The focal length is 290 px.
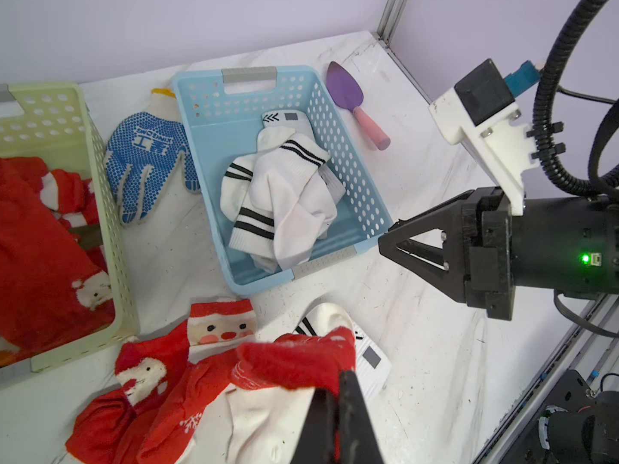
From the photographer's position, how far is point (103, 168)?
0.386 meters

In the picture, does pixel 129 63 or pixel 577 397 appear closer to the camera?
pixel 577 397

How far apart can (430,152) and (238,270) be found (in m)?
0.417

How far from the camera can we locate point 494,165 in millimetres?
172

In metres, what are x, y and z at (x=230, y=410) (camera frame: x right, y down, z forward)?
(-0.083, 0.181, 0.330)

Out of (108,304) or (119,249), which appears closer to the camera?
(108,304)

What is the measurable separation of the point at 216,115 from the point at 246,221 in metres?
0.187

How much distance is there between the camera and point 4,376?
25.3cm

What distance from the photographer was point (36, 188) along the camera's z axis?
0.371 meters

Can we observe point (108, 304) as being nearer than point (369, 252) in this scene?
Yes

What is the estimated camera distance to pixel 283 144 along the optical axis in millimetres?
463

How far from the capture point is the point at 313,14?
1.941 ft

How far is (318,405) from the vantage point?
76 millimetres

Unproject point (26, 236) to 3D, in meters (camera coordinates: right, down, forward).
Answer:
(-0.260, 0.004, 0.300)

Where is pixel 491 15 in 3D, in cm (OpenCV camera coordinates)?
(34.0, -38.0, 49.9)

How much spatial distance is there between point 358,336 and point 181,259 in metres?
0.242

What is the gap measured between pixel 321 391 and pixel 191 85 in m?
0.428

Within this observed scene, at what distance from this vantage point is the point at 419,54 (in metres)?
0.658

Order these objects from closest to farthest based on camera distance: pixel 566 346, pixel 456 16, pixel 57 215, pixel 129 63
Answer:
pixel 57 215
pixel 566 346
pixel 129 63
pixel 456 16

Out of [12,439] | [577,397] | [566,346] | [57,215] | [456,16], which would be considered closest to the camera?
[12,439]

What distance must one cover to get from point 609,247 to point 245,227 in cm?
34.1

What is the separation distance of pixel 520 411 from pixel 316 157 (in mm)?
452

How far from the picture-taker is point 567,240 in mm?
155
